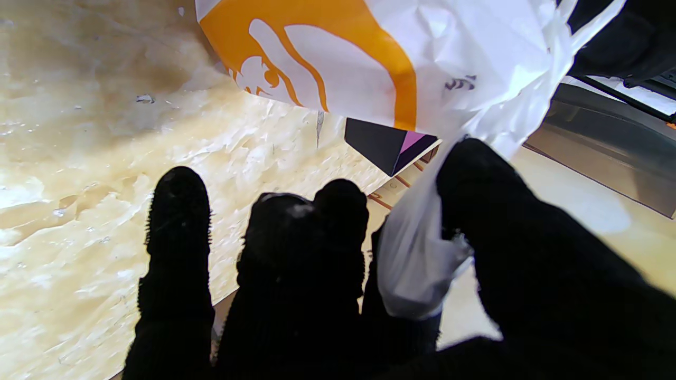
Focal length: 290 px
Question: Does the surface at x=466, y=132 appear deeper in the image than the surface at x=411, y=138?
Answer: No.

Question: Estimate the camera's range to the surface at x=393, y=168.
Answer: Approximately 0.310 m.

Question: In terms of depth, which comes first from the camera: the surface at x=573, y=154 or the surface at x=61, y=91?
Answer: The surface at x=61, y=91.

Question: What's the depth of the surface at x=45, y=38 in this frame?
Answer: Approximately 0.122 m.

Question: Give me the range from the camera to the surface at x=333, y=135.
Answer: Approximately 0.335 m.

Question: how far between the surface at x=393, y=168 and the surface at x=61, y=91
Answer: Approximately 0.266 m.

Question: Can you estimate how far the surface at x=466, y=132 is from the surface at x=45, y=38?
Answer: Approximately 0.176 m.

